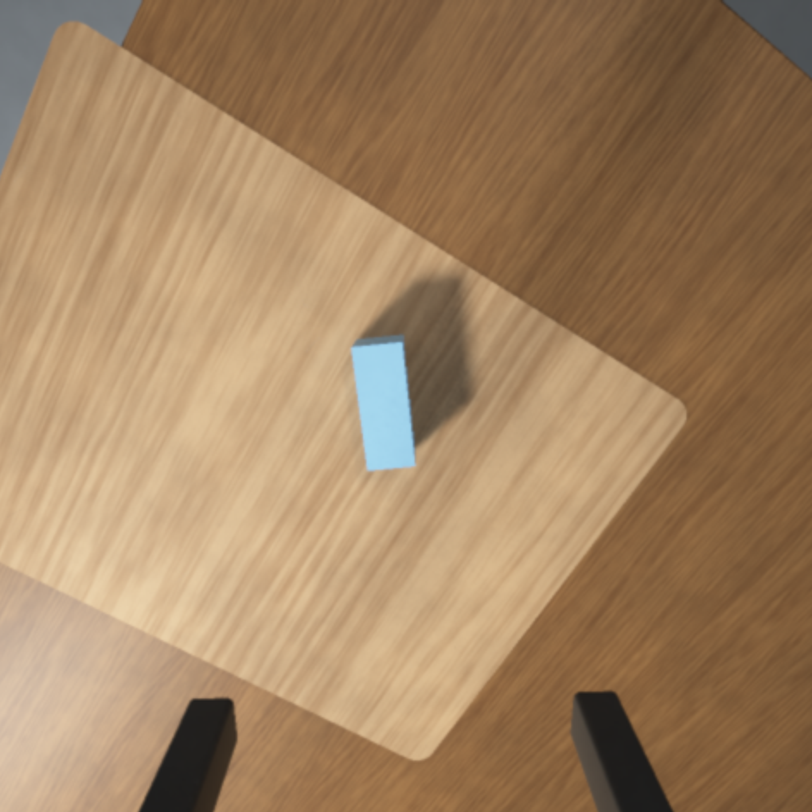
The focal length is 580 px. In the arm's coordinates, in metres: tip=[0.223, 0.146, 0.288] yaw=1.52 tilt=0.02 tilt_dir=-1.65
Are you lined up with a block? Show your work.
Block: at (384, 401)
Going straight down, the gripper lands at: (411, 405)
Gap right in the picture ≈ -0.014 m
Gap up in the picture ≈ 0.009 m
Picture right, in the arm's axes = (cos(yaw), sin(yaw)) = (cos(1.52), sin(1.52)) = (0.051, 0.999)
Picture up, in the arm's axes = (-sin(yaw), cos(yaw)) = (-0.999, 0.051)
Move = gap right × picture right + gap up × picture up = -0.014 × (0.051, 0.999) + 0.009 × (-0.999, 0.051) = (-0.010, -0.014) m
Goal = tip + move = (0.223, 0.146) + (-0.010, -0.014) = (0.213, 0.132) m
Distance to move = √((-0.010)² + (-0.014)²) = 0.017 m
Lined up (within 0.02 m)? 0.017 < 0.02, so yes
